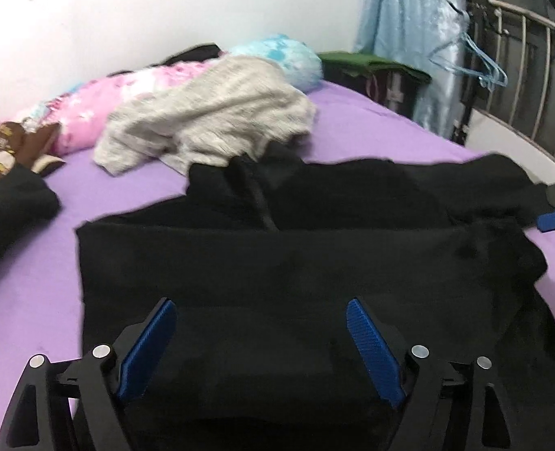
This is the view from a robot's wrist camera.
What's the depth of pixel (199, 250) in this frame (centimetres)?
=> ~24.2 centimeters
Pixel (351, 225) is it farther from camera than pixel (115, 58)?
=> No
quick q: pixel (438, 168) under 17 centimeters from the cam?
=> No
